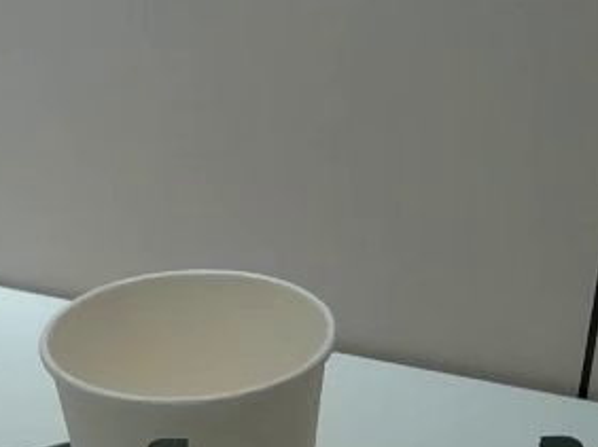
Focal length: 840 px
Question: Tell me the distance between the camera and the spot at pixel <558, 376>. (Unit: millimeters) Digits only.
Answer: 438

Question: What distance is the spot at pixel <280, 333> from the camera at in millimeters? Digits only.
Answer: 278

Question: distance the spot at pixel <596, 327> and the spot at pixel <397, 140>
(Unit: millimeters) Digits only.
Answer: 142

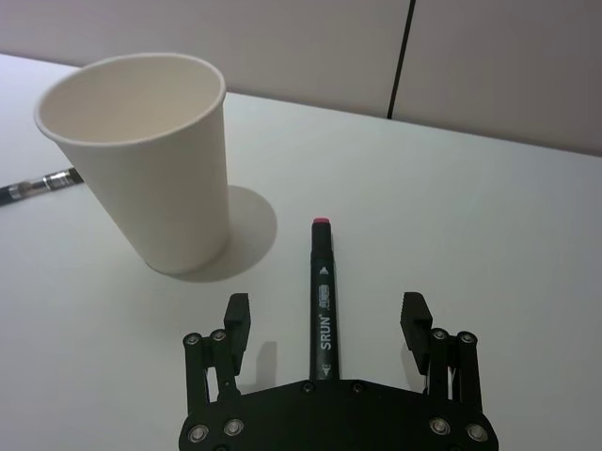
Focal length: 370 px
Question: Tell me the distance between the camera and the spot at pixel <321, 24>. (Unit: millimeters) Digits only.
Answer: 332

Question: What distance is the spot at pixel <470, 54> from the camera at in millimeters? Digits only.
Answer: 313

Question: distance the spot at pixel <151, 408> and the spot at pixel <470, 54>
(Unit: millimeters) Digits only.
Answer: 350

